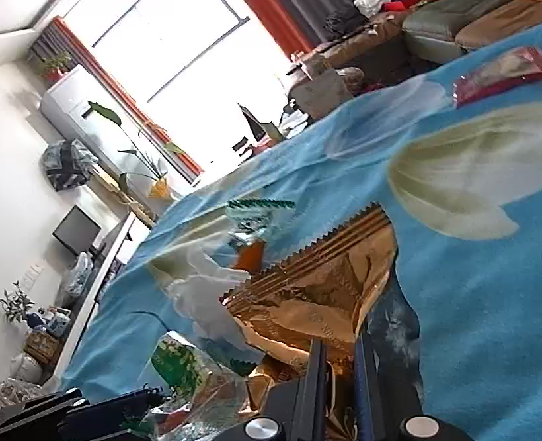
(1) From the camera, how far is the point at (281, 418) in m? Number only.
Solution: 0.08
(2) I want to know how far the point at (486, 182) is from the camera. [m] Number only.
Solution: 0.20
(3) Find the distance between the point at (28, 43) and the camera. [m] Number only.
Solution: 3.29
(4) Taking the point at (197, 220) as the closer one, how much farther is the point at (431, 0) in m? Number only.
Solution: 1.55
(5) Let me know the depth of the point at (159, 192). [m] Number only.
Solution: 3.53
